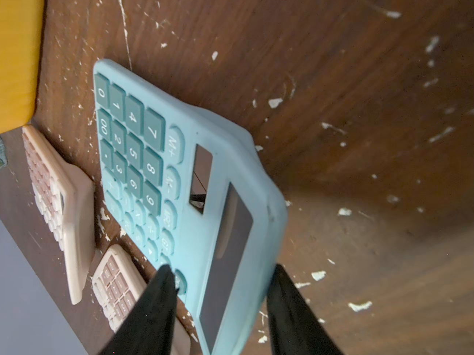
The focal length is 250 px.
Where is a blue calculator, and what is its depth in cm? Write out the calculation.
Location: (196, 200)
Opposite edges: (106, 59), (262, 301)
Span in pixels = √((262 - 106)² + (301 - 59)²) = 288 px
True span ≈ 13.0 cm
Depth = focal length × true span / span in pixels = 250 × 13.0 / 288 = 11.3 cm
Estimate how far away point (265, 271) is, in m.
0.080
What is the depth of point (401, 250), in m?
0.096
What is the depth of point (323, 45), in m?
0.088
